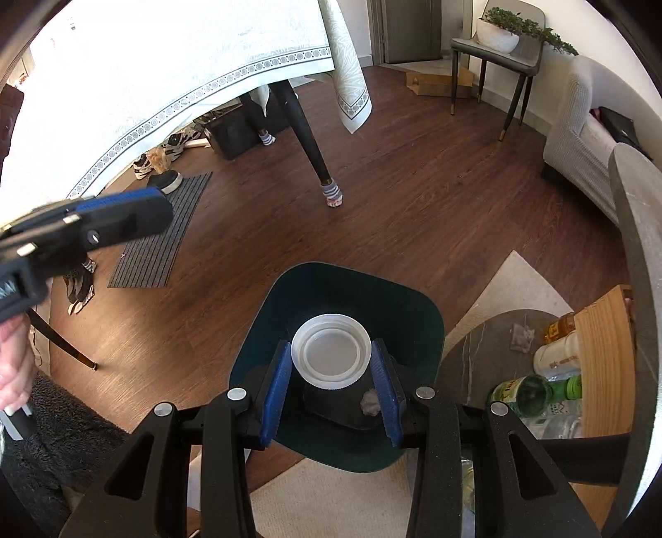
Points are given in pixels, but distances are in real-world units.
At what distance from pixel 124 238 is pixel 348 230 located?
65.7 cm

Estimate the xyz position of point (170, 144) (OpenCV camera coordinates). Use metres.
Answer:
(-0.918, -0.771, 1.093)

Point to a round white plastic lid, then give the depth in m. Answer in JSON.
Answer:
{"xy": [331, 352], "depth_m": 0.128}

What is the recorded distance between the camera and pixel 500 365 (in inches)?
14.21

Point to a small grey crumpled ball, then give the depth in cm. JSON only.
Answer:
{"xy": [370, 404], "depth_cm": 45.0}

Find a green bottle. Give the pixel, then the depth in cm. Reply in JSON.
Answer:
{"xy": [534, 393], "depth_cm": 23.0}

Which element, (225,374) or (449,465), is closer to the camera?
(449,465)

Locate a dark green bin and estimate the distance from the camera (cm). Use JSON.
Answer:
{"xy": [331, 282], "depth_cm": 34.9}

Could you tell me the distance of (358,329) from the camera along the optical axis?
0.129 m

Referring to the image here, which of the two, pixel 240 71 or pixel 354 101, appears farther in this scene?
pixel 354 101

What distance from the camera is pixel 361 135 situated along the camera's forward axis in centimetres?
95.0

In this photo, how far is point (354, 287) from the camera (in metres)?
0.346

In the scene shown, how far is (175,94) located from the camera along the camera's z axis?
0.251 m

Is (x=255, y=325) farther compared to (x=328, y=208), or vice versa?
(x=328, y=208)

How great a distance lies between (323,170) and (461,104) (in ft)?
3.808

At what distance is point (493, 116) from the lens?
3.286 feet

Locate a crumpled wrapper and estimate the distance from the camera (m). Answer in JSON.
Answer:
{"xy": [521, 337], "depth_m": 0.374}

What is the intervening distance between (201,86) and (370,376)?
62.5 cm

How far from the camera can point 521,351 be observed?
14.24 inches

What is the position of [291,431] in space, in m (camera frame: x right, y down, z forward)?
(-0.054, 0.208, 0.301)

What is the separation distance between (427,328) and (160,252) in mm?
907

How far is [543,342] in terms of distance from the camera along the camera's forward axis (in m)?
0.358
